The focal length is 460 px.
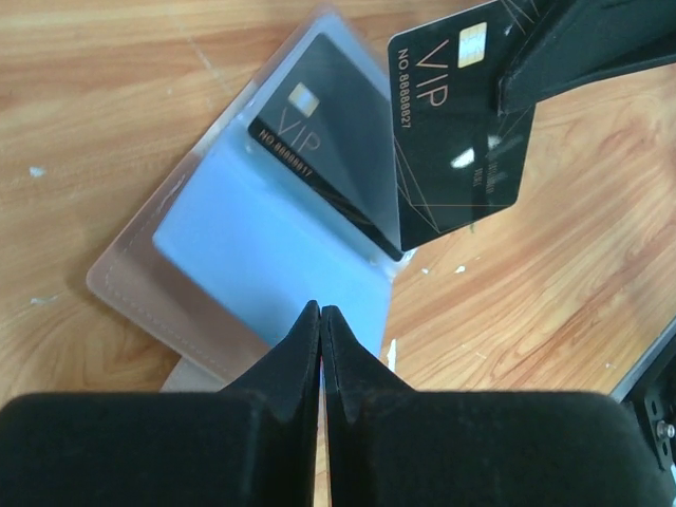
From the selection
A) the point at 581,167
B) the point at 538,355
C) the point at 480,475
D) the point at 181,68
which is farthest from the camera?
the point at 581,167

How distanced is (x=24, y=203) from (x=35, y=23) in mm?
58

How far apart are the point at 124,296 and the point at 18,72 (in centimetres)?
7.6

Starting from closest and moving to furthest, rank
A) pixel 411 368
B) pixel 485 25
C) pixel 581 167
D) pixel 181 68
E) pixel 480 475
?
pixel 480 475
pixel 485 25
pixel 181 68
pixel 411 368
pixel 581 167

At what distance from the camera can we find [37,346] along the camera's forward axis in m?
0.135

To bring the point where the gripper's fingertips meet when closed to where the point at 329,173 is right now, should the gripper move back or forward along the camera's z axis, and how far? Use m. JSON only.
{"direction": "forward", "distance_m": 0.032}

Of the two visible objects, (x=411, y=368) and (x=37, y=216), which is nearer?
(x=37, y=216)

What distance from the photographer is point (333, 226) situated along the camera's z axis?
184 mm

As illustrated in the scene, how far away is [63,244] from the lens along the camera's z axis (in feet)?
0.463

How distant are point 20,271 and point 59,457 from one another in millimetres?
129

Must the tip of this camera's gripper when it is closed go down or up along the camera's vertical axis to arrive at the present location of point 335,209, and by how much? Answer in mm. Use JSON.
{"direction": "up", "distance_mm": 38}

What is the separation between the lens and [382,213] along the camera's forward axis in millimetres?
194

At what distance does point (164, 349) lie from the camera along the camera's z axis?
0.156 metres

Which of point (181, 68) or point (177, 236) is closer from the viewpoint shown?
point (177, 236)

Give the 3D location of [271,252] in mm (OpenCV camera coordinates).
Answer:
(-23, 0, 160)

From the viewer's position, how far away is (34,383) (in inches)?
5.26

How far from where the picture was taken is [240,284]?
0.148 meters

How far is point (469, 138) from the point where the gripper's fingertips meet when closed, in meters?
0.076

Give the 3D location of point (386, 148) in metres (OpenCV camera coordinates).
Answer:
(0.020, -0.044, 0.194)

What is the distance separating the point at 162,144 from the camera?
0.161 meters

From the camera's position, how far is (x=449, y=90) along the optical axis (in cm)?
13.9

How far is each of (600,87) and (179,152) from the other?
0.327 m

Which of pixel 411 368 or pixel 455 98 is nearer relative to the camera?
pixel 455 98

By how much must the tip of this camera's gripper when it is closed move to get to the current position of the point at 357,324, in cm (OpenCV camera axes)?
(1.2, 0.7, 2.7)

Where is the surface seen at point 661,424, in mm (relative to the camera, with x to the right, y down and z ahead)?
(242, 128, 343)

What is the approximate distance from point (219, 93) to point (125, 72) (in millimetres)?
34

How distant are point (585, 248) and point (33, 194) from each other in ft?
1.053
